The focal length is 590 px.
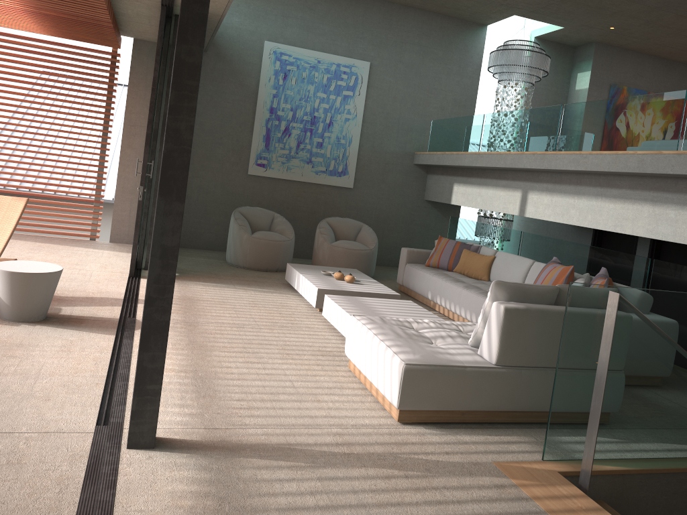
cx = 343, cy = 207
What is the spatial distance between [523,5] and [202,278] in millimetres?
6146

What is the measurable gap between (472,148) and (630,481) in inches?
229

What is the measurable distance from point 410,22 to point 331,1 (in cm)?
136

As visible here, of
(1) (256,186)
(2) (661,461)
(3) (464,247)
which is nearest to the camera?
(2) (661,461)

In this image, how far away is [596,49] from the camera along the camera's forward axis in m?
10.3

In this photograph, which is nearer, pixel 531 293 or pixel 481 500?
pixel 481 500

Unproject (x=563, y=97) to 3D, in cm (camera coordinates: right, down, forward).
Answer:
(400, -200, 1075)

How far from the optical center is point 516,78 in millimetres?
10191

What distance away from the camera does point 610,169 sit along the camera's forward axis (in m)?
5.66

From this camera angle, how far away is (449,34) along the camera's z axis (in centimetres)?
997

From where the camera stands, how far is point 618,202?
19.4ft

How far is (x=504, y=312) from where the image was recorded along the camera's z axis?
3.52m

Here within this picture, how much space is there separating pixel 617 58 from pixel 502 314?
8545mm

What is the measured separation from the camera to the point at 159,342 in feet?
8.89

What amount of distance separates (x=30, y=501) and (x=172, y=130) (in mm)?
1573

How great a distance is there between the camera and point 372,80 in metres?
9.63

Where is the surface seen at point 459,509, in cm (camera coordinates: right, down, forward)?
(51, 131, 258)

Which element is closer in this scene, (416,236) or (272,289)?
(272,289)

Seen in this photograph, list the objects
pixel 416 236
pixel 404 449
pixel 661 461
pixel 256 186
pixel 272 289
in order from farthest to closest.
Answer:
pixel 416 236, pixel 256 186, pixel 272 289, pixel 661 461, pixel 404 449

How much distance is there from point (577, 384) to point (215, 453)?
1930 mm

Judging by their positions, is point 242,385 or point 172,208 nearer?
point 172,208

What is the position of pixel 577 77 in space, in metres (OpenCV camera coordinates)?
(4.18, -2.33, 10.60)

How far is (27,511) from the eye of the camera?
7.18 feet
